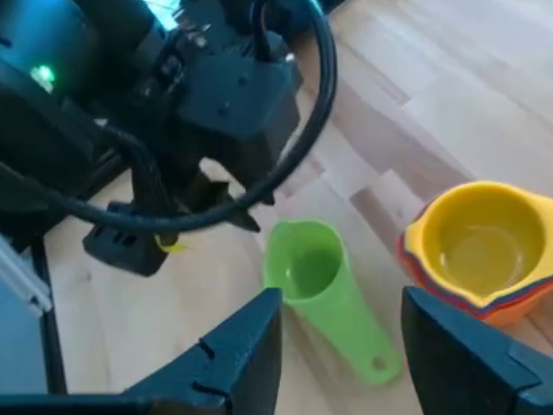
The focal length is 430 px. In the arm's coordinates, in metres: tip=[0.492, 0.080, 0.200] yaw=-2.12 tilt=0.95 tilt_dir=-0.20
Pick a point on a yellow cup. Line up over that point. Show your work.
Yellow cup: pixel (499, 243)
Where the gripper would land: (460, 404)
Error right in the picture ≈ 0.042 m
Error up in the picture ≈ 0.088 m
Picture right, in the arm's axes = (cos(yaw), sin(yaw)) = (cos(-2.12), sin(-2.12)) = (-0.522, -0.853)
Picture up, in the arm's axes = (-sin(yaw), cos(yaw)) = (0.853, -0.522)
Move = error right × picture right + error up × picture up = 0.042 × (-0.522, -0.853) + 0.088 × (0.853, -0.522) = (0.053, -0.082) m
New position = tip + move = (0.492, 0.080) + (0.053, -0.082) = (0.545, -0.002) m
Distance to move = √(0.053² + (-0.082)²) = 0.098 m
Already lined up (within 0.02 m)? 0.098 ≥ 0.02, so no
